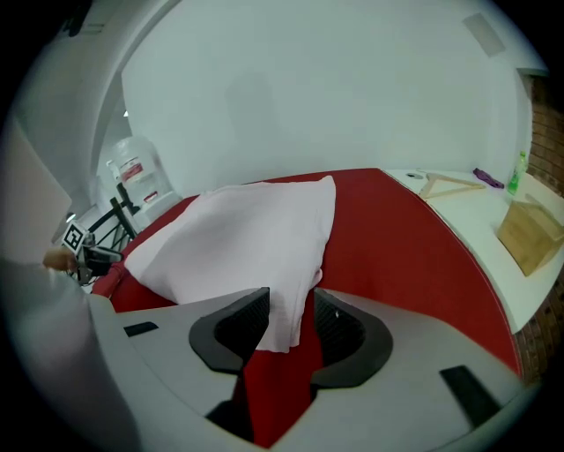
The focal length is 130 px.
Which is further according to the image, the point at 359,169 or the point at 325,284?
the point at 359,169

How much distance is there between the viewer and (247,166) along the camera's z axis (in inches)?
24.13

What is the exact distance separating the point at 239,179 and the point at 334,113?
1.768 feet

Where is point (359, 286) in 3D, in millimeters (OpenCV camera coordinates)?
(85, 73, 138)

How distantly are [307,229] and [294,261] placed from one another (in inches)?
2.82

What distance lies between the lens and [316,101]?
1.309 feet

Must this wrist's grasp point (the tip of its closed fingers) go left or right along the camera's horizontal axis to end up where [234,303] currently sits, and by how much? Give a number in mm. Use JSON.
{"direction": "left", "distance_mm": 28}

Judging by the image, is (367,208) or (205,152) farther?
(205,152)

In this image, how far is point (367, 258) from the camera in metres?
0.167

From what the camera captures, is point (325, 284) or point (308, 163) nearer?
point (325, 284)

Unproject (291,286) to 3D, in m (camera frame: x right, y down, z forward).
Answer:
(0.004, 0.073, 0.149)

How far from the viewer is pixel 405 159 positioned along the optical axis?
42.8 centimetres

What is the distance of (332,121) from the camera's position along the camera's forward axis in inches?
16.96

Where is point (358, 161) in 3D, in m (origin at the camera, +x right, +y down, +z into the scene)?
(0.298, -0.264, 0.497)

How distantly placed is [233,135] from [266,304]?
0.693 m

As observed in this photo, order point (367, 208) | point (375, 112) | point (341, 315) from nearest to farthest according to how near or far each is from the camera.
point (341, 315), point (367, 208), point (375, 112)

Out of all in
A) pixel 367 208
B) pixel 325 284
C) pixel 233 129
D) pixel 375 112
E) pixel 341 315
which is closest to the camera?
pixel 341 315

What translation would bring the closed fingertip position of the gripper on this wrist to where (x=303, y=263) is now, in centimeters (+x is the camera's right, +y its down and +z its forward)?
(2.7, -0.2, 6.2)

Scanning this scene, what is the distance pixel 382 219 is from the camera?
0.222 metres

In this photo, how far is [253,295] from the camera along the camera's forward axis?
9.4 centimetres

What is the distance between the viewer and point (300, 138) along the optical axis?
0.496 metres

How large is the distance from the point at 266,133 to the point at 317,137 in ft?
0.718

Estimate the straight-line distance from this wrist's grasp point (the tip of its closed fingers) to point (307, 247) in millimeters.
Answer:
93

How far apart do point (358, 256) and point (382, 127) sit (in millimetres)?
552

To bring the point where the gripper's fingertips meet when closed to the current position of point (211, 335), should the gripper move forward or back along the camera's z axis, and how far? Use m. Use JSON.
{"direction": "back", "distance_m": 0.063}

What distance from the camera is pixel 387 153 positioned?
1.447 ft

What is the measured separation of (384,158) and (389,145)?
5.9 cm
